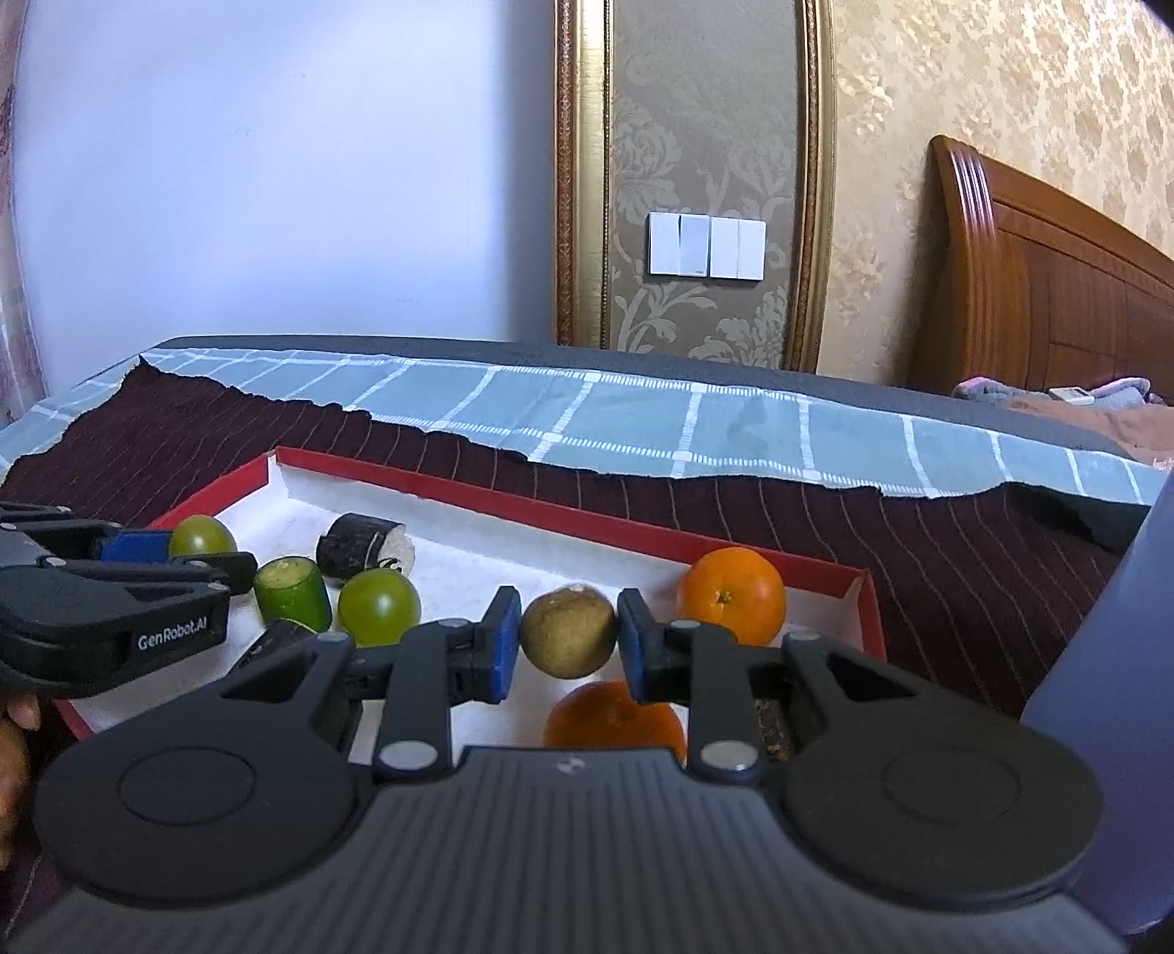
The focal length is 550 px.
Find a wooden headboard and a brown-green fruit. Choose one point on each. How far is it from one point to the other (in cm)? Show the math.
Wooden headboard: at (1000, 306), depth ~ 68.1 cm
Brown-green fruit: at (569, 627), depth ~ 12.6 cm
Gap across the image ~ 79.0 cm
Depth gap = 68.1 - 12.6 = 55.5 cm
Total distance = sqrt(gap across the image**2 + depth gap**2) = sqrt(79.0**2 + 55.5**2) = 96.5 cm
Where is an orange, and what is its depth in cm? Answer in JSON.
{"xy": [731, 588], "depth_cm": 18.8}
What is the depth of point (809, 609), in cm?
21.0
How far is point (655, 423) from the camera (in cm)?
40.1
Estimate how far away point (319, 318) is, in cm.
86.1
